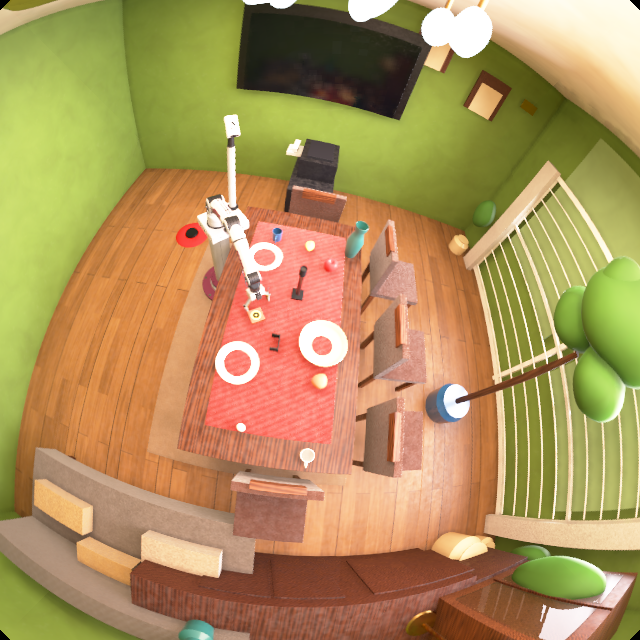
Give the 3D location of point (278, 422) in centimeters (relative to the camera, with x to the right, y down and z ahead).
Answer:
(-23.2, 57.3, 141.5)

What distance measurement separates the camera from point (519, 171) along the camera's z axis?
2.520m

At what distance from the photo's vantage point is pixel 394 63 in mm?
1754

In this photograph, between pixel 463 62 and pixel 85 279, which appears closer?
pixel 463 62

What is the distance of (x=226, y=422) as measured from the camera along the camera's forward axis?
4.438ft

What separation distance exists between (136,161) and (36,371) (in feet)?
10.320

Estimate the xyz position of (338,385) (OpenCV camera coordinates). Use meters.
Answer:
(0.112, 0.396, 1.587)

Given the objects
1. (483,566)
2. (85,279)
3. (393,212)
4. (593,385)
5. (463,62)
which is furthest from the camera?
(393,212)

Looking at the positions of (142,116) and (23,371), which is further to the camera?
(142,116)

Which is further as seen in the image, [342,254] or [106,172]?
[106,172]

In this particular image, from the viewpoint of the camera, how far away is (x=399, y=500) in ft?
6.475

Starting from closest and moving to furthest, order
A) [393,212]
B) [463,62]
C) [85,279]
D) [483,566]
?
[483,566] < [463,62] < [85,279] < [393,212]

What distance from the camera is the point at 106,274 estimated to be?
7.598 ft

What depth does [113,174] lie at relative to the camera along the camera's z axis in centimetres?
245.2

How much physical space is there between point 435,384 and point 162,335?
8.971ft

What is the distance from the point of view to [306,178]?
97.48 inches

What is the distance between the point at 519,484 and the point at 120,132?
633.2 cm

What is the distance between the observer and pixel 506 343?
2.543m

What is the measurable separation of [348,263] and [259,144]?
2.318 meters

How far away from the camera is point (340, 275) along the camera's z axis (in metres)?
1.937

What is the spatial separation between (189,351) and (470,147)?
398.0 cm

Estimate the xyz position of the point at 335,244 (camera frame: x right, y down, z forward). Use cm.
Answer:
(12.2, -59.7, 206.4)

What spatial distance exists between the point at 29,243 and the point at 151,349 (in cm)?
177.1
